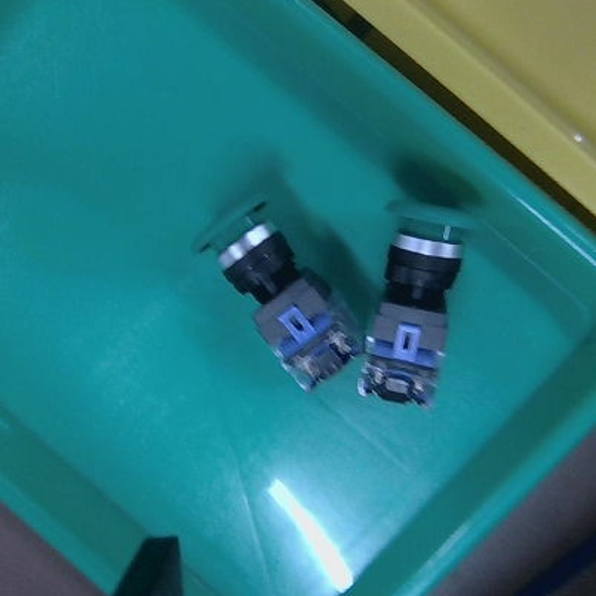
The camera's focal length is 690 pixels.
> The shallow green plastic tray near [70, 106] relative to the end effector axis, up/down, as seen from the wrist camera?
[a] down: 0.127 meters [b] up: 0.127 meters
b
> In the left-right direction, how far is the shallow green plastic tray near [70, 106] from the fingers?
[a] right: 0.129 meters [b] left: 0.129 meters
b
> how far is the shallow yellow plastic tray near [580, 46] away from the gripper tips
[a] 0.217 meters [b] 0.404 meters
a
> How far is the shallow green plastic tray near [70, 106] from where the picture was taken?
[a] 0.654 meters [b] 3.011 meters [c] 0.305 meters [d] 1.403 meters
c
